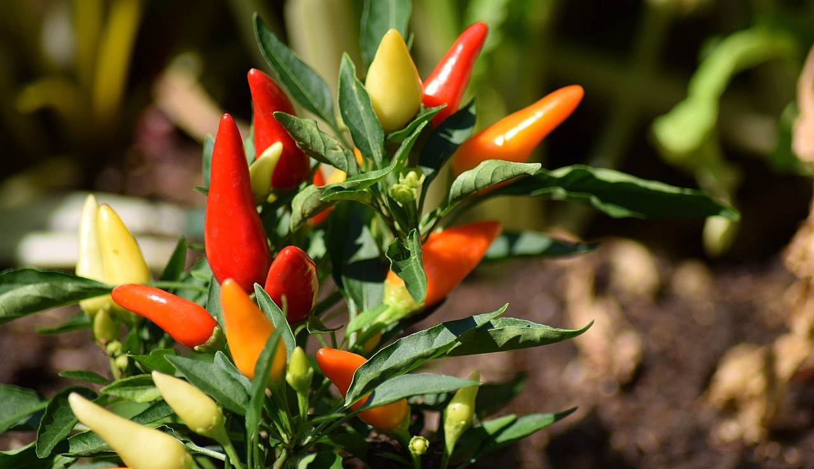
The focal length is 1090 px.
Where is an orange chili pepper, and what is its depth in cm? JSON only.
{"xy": [519, 130], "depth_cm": 26.9}
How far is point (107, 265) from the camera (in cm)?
27.5
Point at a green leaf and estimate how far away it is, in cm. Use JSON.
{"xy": [618, 194], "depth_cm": 28.1}
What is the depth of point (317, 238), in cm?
29.0
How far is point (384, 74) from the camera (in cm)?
25.6
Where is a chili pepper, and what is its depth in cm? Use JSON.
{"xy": [233, 215], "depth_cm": 25.0}
